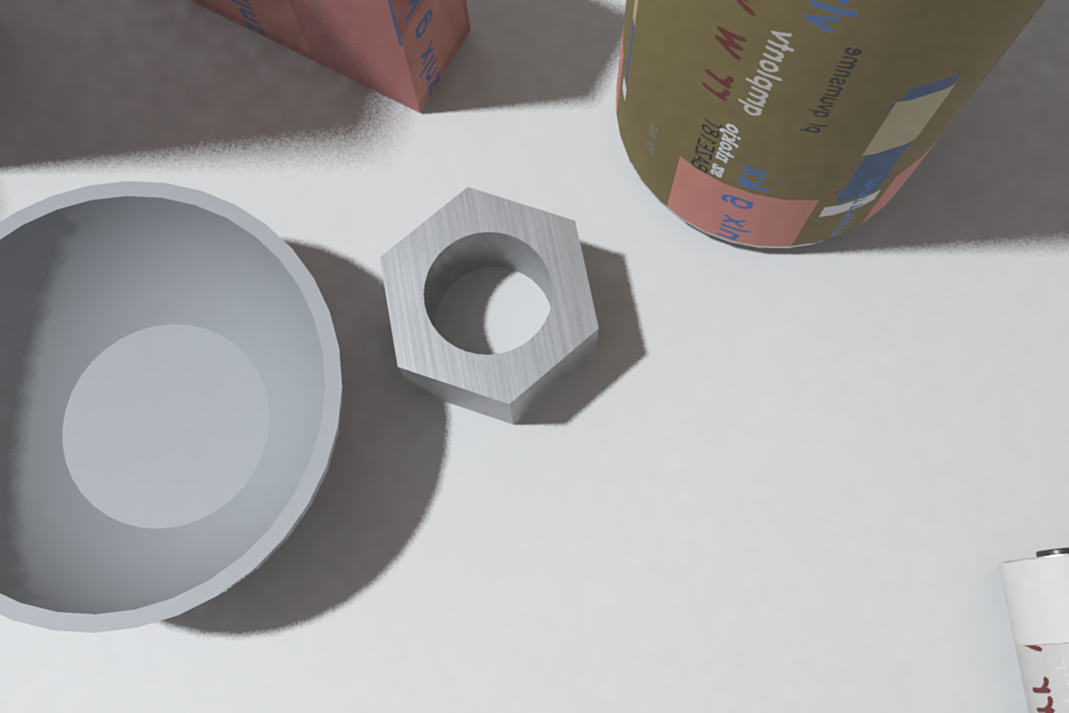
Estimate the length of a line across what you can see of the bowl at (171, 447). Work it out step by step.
Real size ~ 7.8 cm
Endpoints: (171, 184), (171, 617)
Apparent size = 617 - 184 = 433 px
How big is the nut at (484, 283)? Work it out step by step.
Real size ~ 4.7 cm
Endpoints: (464, 189), (514, 423)
Apparent size = sqrt((514 - 464)**2 + (423 - 189)**2) = 239 px
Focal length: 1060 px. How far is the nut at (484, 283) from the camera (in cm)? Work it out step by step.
Depth = focal length * real size / apparent size = 1060 * 4.7 / 239 = 20.8 cm
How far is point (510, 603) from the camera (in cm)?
20.8
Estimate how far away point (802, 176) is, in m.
0.186
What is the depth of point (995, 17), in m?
0.143
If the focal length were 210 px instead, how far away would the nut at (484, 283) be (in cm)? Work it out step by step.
Depth = focal length * real size / apparent size = 210 * 4.7 / 239 = 4.1 cm
